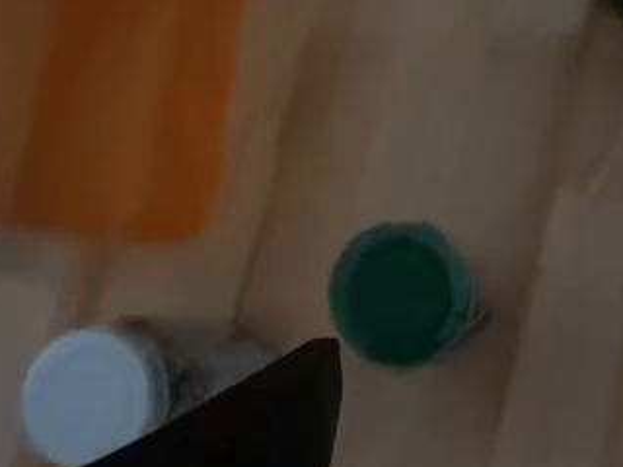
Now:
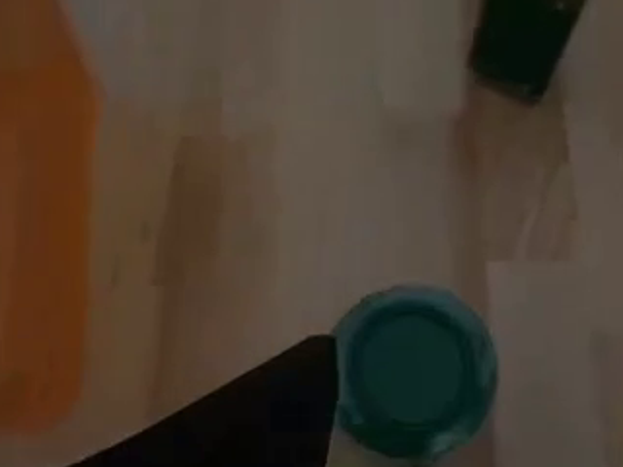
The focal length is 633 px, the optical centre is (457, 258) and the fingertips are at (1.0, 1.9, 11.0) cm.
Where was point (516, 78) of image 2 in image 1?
out of view
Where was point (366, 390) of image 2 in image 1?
[359, 302]
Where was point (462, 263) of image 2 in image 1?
[534, 186]
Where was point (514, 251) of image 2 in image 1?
[588, 186]
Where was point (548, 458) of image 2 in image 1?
[561, 377]
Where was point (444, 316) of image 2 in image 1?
[435, 258]
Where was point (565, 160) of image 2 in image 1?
out of view
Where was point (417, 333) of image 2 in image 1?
[412, 265]
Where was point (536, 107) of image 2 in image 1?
out of view
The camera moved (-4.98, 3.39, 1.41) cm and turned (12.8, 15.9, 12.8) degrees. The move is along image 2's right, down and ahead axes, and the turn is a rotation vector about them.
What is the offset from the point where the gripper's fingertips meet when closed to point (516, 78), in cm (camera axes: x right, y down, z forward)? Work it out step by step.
Same point in image 1: out of view, so can't triangulate
Depth by eye ≈ 30.6 cm
Right of the camera = (x - centre x) · depth / focal length = (516 - 457) · 30.6 / 633 = 2.9 cm
Down from the camera = (y - centre y) · depth / focal length = (78 - 258) · 30.6 / 633 = -8.7 cm
From the fingertips = (right, down, depth) - fingertips = (2.9, -8.7, 30.6) - (1.0, 1.9, 11.0) = (1.9, -10.6, 19.6) cm
Between the fingers? no
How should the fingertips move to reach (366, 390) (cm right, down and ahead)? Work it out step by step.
Same point in image 1: (359, 302)
Lens distortion: small
Without the rotation = (359, 302) rotated by (-12.8, -15.9, -12.8) degrees = (189, 505)
Parallax in x = 189 - 366 = -177 px
Pixels from centre = 189 - 457 = -268 px
Depth = (focal length · move right - pixels from centre · move ahead) / parallax = (633 · (-4.98) - (-268) · 1.41) / (-177) = (-3152.34 - (-377.88)) / (-177) = -2774.46 / (-177) = 15.7 cm
Right of the camera = (x - centre x) · depth / focal length = (366 - 457) · 15.7 / 633 = -2.3 cm
Down from the camera = (y - centre y) · depth / focal length = (390 - 258) · 15.7 / 633 = 3.3 cm
From the fingertips = (right, down, depth) - fingertips = (-2.3, 3.3, 15.7) - (1.0, 1.9, 11.0) = (-3.3, 1.4, 4.7) cm
Between the fingers? no
